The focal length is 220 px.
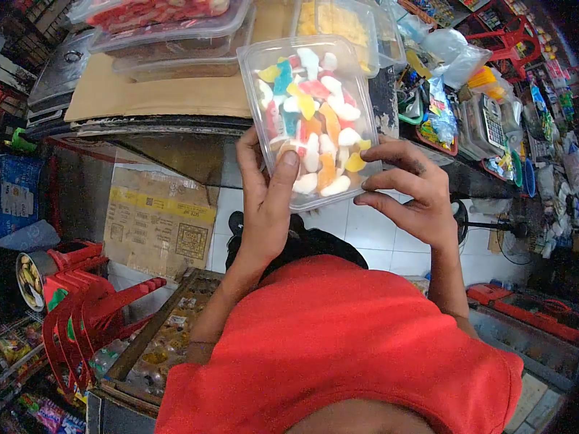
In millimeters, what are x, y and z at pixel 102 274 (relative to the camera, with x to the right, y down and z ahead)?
(-1286, 396, 1100)

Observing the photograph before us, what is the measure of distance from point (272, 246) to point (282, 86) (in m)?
0.15

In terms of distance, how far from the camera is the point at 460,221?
148.7 cm

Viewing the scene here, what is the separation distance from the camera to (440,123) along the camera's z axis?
0.56m

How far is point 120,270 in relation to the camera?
1.14 metres

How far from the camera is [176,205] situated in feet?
3.92

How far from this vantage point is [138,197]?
3.772ft

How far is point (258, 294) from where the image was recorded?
8.62 inches

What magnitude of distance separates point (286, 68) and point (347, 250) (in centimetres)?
42.3

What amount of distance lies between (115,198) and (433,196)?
1558 millimetres

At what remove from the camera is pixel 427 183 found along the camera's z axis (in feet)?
0.54

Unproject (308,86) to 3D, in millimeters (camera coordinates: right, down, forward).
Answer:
(19, -121, 181)

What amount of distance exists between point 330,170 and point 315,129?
0.143 ft

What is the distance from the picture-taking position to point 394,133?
0.27m

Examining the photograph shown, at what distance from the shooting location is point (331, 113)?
20.2 centimetres

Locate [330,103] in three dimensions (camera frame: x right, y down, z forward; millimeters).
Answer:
(42, -114, 199)
